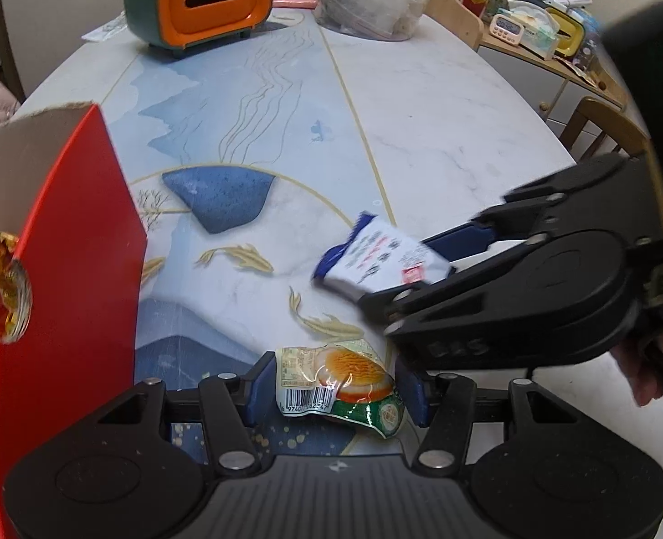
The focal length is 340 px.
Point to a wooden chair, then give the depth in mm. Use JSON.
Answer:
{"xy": [604, 124], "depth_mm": 582}

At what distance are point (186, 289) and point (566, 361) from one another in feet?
0.635

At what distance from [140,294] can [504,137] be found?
15.88 inches

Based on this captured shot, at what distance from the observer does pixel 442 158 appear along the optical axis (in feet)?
0.988

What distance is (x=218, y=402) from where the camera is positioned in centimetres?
8.4

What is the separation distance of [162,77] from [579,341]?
1.494ft

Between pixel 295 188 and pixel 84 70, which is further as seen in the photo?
pixel 84 70

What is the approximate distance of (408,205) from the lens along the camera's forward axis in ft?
0.842

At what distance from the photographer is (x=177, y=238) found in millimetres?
212

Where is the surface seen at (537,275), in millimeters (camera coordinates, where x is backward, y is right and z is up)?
(-88, 61, -1)

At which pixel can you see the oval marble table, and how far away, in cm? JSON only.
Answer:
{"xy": [431, 111], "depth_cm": 35.0}

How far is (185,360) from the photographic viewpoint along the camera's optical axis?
6.72 inches

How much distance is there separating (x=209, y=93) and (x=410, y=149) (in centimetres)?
22.0

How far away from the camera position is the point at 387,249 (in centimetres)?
19.9

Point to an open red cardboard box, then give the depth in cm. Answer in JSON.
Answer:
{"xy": [68, 265], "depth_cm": 10.4}

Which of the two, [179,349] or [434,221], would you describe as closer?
[179,349]

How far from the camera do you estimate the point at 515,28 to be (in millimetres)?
550

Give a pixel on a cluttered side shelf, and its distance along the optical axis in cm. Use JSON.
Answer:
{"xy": [537, 28], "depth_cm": 54.2}

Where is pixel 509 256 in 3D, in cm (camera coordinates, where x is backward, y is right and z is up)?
(-10.7, 6.2, 0.5)

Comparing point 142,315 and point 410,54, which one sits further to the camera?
point 410,54

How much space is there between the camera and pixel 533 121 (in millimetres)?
399
